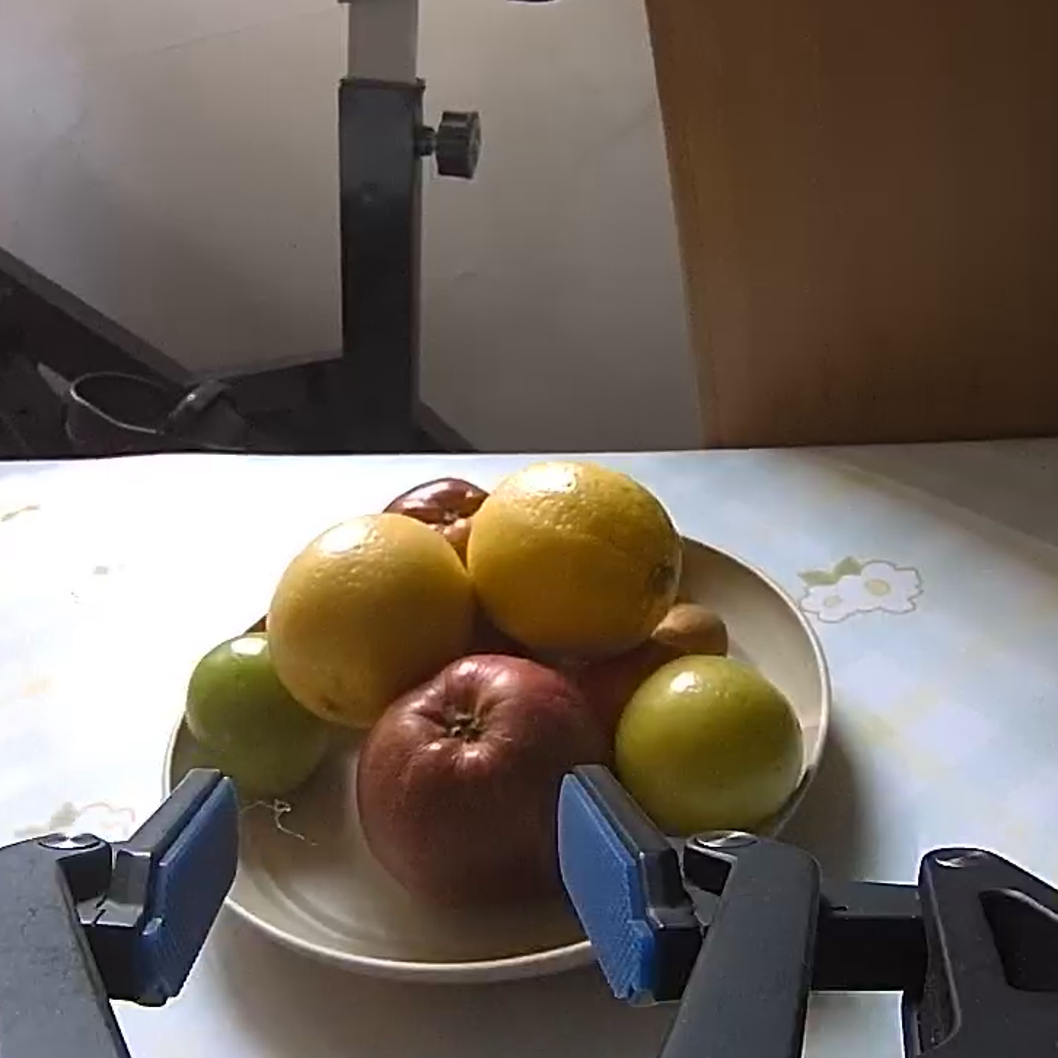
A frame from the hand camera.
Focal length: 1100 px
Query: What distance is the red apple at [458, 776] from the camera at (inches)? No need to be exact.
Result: 10 in from the camera.
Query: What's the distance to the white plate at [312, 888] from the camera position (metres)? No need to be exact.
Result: It's about 0.29 m away.
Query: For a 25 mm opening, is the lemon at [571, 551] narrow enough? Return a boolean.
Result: false
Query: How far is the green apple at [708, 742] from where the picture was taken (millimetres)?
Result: Roughly 243 mm from the viewpoint.
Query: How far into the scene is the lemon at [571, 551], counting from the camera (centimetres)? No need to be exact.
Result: I'd estimate 27 cm.
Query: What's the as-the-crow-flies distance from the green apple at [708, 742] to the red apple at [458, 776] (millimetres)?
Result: Roughly 59 mm in a straight line.
